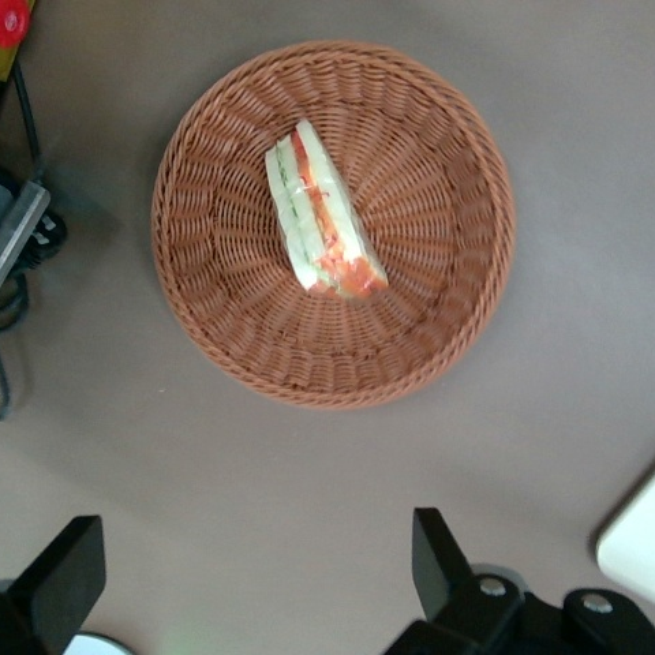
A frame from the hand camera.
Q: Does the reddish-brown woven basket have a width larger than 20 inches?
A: No
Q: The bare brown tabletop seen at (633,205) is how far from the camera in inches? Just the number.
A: 18.1
